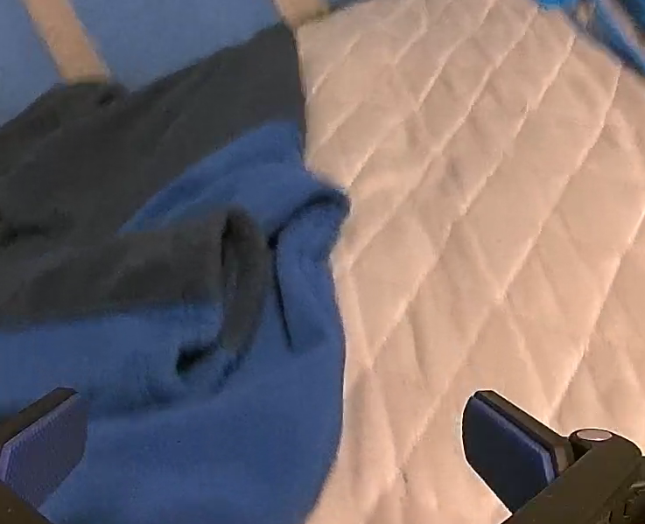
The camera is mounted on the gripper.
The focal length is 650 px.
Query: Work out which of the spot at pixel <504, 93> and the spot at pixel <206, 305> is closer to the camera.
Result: the spot at pixel <206, 305>
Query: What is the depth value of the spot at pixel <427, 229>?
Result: 33 cm
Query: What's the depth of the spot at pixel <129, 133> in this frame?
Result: 52 cm
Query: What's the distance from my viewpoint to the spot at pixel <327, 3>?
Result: 57 cm
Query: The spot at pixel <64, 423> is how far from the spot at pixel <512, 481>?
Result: 8 cm
